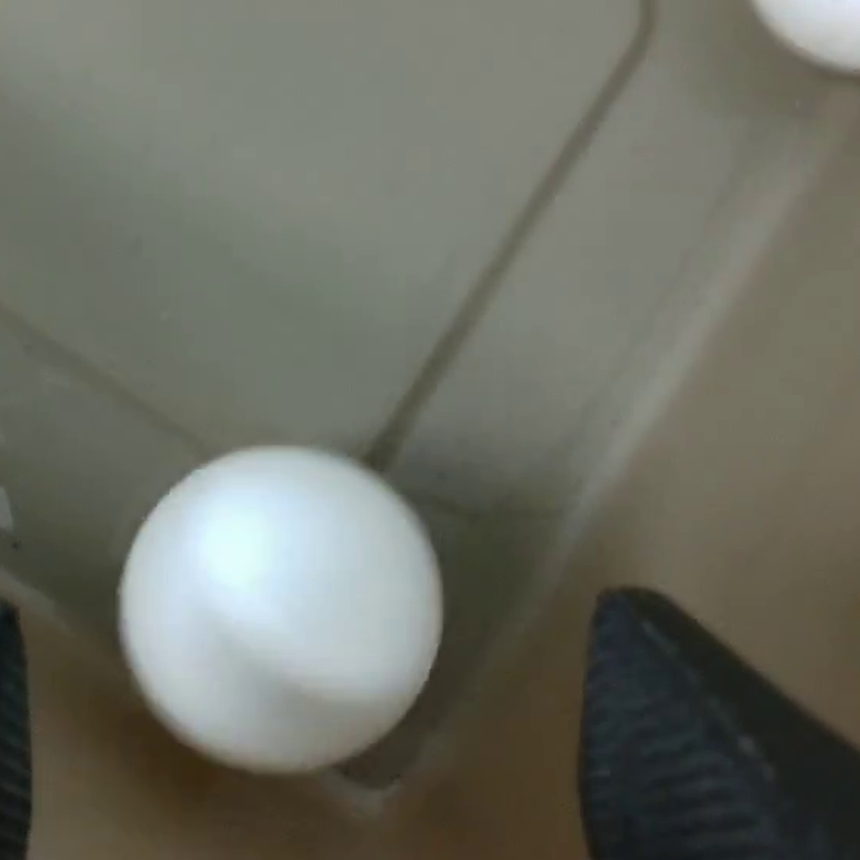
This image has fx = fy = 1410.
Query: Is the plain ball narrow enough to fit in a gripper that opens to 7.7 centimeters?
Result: yes
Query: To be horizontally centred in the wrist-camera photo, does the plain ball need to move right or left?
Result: right
